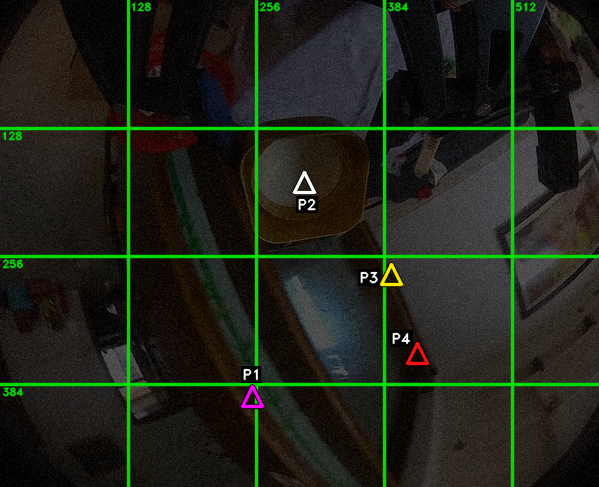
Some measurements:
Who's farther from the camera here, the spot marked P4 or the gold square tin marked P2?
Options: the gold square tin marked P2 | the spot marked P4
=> the spot marked P4
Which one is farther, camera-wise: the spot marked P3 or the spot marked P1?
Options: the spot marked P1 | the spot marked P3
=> the spot marked P3
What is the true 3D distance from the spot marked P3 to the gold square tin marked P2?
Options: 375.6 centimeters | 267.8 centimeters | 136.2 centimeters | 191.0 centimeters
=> 191.0 centimeters
